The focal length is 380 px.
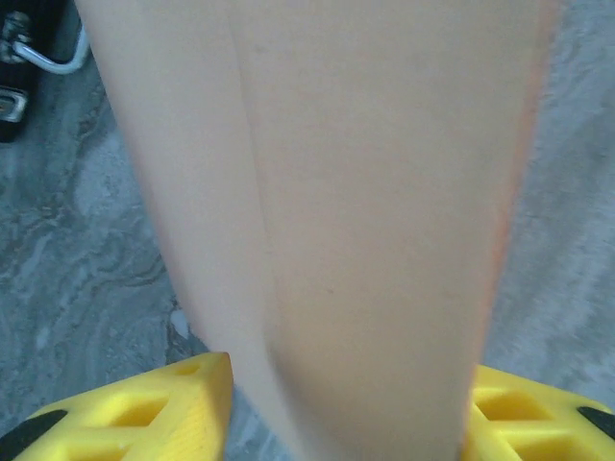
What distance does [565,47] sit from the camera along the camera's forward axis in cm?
13.2

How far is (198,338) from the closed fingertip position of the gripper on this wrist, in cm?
16.5

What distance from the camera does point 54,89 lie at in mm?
275

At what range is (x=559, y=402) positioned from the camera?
6.4 cm

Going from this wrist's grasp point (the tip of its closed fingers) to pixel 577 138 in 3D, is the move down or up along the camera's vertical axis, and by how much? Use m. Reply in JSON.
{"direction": "up", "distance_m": 0.068}

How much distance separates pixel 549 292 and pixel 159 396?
0.14 m

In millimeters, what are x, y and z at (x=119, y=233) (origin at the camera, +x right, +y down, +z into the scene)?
(-134, 2, 260)

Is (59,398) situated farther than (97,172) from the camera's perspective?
Yes

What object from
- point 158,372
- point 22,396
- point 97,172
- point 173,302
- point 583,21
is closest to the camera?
point 158,372

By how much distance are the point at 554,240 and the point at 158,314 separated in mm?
231

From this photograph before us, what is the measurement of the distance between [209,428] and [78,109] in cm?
26.9

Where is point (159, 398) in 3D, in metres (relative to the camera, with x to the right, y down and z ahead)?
(-0.029, 0.031, 0.070)

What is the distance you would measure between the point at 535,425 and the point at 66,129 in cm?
32.3

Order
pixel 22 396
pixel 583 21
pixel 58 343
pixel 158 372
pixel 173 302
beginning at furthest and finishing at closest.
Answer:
pixel 22 396, pixel 58 343, pixel 173 302, pixel 583 21, pixel 158 372

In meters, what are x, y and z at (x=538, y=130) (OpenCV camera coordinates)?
(0.085, -0.038, 0.139)

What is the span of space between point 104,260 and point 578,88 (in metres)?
0.29

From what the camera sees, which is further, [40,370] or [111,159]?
[40,370]

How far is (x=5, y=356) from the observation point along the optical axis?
366 millimetres

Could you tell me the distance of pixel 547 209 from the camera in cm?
14.1

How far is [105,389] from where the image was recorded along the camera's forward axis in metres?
0.07

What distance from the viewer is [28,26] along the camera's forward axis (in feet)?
0.79

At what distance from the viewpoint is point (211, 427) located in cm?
7.9

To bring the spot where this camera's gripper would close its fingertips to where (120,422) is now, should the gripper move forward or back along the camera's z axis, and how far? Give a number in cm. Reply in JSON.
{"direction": "back", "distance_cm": 2.2}

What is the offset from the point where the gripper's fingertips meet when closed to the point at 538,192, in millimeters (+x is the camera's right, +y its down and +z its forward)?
(85, -50, 49)

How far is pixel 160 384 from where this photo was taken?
0.07 meters

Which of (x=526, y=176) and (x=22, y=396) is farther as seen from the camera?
(x=22, y=396)

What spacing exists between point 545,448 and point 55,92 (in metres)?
0.34
